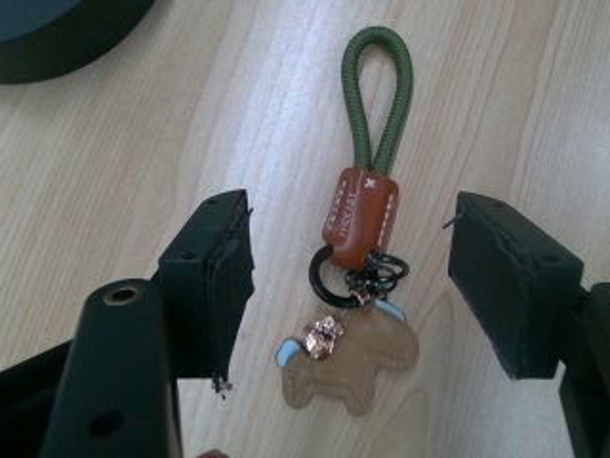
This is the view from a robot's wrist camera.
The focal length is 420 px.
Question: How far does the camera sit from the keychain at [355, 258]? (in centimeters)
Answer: 16.6 cm

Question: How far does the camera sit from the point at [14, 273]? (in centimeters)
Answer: 18.7 cm

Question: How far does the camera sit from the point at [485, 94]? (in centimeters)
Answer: 17.8 cm

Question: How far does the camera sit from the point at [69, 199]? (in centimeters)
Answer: 18.8 cm

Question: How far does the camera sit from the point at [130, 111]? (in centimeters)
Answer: 19.0 cm

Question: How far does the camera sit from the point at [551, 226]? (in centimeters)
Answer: 17.0 cm

